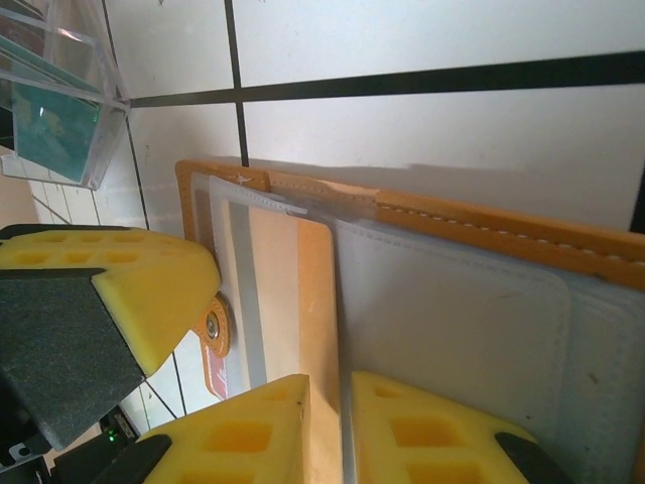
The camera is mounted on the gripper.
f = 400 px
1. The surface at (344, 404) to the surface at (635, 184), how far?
7.8cm.
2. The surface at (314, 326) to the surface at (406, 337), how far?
2.8cm.
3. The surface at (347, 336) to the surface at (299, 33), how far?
7.1cm.
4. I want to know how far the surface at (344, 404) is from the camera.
10.2cm.
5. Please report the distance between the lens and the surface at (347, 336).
9.5cm.
